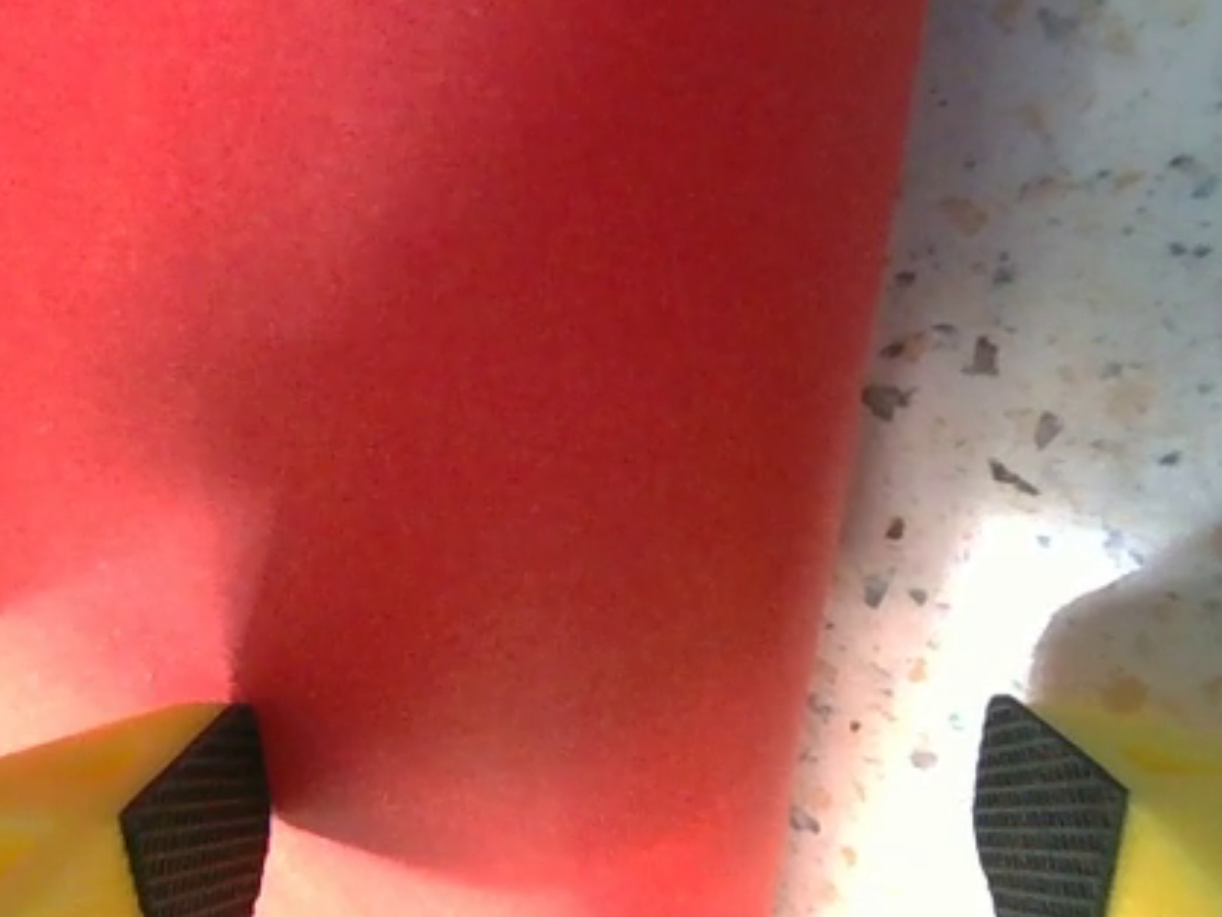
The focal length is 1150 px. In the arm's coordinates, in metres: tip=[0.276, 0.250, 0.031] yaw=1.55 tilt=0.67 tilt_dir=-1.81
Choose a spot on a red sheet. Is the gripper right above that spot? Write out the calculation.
Red sheet: at (291, 86)
Spot straight below the gripper: (622, 759)
Offset right in the picture ≈ -0.015 m
Offset up in the picture ≈ 0.054 m
Picture right, in the arm's axes = (cos(yaw), sin(yaw)) = (cos(1.55), sin(1.55)) = (0.021, 1.000)
Picture up, in the arm's axes = (-sin(yaw), cos(yaw)) = (-1.000, 0.021)
Move = offset right × picture right + offset up × picture up = -0.015 × (0.021, 1.000) + 0.054 × (-1.000, 0.021) = (-0.054, -0.014) m
Goal = tip + move = (0.276, 0.250) + (-0.054, -0.014) = (0.222, 0.236) m
Distance to move = √((-0.054)² + (-0.014)²) = 0.056 m
Lined up (within 0.02 m)? 0.056 ≥ 0.02, so no
